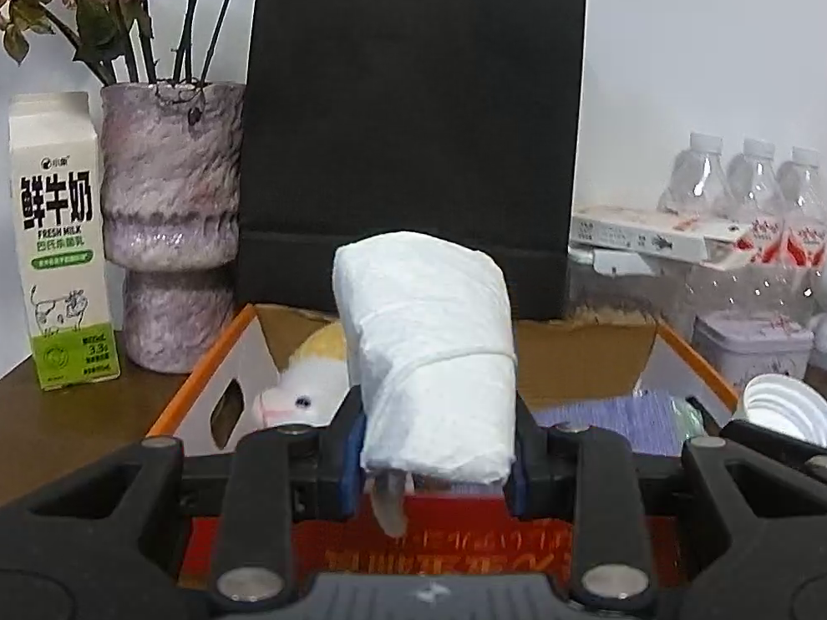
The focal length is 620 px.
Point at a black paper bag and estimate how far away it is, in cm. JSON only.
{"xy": [403, 104], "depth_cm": 45.2}
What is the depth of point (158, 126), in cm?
43.1
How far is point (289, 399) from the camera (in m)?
0.26
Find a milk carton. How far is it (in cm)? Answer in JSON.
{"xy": [54, 145], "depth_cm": 40.2}
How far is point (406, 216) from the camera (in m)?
0.47
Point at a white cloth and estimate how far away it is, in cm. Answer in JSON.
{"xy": [426, 316], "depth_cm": 13.2}
